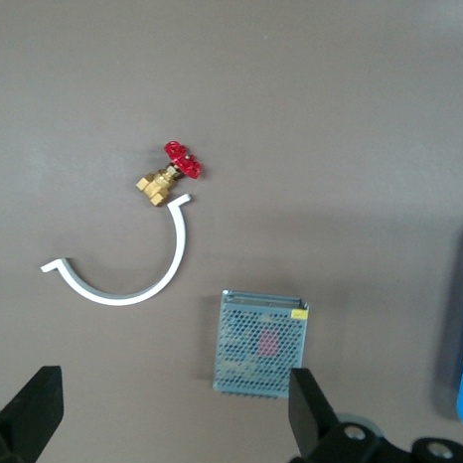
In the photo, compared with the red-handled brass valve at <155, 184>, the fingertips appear lower.
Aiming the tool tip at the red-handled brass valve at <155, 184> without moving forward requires 42 millimeters left and 105 millimeters up.
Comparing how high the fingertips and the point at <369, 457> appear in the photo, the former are higher.
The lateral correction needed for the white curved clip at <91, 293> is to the left.
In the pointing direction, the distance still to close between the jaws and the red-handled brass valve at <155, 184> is 295 millimeters.
